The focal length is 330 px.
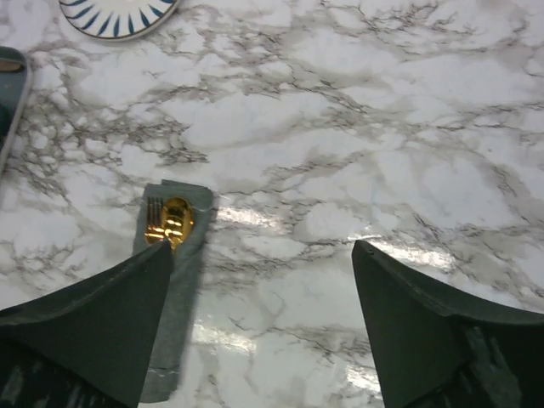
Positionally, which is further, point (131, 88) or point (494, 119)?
point (131, 88)

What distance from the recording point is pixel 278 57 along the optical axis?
1.431 ft

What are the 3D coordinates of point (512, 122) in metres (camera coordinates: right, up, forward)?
(0.274, 0.095, 0.378)

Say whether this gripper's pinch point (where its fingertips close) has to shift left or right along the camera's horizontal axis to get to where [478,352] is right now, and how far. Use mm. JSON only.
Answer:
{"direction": "right", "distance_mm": 42}

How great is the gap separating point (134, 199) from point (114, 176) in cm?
4.6

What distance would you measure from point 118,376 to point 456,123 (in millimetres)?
416

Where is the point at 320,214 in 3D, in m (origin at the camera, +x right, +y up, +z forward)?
(0.054, -0.011, 0.397)

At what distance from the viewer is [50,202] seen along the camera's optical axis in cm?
45.7

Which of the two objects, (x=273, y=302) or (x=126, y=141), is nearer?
(x=273, y=302)

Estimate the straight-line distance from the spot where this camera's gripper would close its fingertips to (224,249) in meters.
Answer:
0.267

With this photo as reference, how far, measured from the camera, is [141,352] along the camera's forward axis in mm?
116

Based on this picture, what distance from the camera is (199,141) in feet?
1.427

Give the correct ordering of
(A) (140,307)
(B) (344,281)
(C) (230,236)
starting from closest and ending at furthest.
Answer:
(A) (140,307)
(B) (344,281)
(C) (230,236)

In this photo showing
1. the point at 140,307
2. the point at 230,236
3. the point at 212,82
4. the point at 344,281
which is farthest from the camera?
the point at 212,82

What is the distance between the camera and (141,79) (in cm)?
46.3

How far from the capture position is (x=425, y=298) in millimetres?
83

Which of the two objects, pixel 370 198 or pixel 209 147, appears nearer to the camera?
pixel 370 198

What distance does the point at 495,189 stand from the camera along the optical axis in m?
0.370

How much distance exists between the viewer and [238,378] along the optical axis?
38.3 centimetres

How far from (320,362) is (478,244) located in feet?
0.720

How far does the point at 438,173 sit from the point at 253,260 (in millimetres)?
237

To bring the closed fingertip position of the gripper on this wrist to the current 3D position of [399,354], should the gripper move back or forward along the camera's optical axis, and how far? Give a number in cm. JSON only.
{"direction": "back", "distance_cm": 5.3}

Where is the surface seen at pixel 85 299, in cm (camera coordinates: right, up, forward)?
(-4.9, -2.4, 8.5)

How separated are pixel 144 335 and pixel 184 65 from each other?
42.0cm

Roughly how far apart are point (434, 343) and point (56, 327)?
0.275 feet

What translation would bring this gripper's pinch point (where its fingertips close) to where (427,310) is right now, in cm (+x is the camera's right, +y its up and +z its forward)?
(4.2, -0.5, -7.2)

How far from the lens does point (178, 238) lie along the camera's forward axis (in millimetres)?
393
